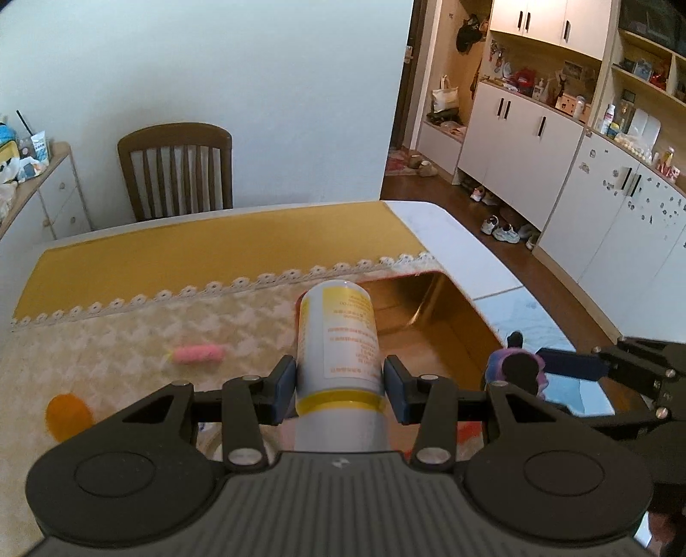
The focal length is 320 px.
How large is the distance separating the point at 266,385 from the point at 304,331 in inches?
2.02

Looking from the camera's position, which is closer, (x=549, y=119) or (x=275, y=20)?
(x=275, y=20)

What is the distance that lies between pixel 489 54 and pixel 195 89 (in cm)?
222.7

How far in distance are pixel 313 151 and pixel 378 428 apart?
124.0 centimetres

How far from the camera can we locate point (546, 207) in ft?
5.775

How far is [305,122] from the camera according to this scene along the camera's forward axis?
110.6 cm

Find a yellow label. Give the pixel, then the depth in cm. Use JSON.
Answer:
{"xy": [338, 338], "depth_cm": 14.7}

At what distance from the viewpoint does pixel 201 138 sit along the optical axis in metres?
0.880

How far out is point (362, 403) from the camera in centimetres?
12.8

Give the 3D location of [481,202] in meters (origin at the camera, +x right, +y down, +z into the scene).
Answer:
(1.170, -0.692, 2.430)

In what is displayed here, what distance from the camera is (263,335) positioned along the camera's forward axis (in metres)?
0.355

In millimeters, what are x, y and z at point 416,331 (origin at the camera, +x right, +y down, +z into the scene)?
(96, 58, 396)

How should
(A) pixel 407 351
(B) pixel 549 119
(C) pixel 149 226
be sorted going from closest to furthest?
(A) pixel 407 351
(C) pixel 149 226
(B) pixel 549 119

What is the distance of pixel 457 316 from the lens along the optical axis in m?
0.363

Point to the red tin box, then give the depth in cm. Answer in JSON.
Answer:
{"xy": [433, 342], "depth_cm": 38.2}

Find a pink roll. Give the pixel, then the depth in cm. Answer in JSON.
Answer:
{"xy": [199, 354], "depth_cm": 30.9}

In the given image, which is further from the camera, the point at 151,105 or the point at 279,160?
the point at 279,160

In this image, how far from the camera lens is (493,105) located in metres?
1.928

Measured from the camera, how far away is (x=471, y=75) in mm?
2291

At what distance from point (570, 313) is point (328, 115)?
5.569 feet
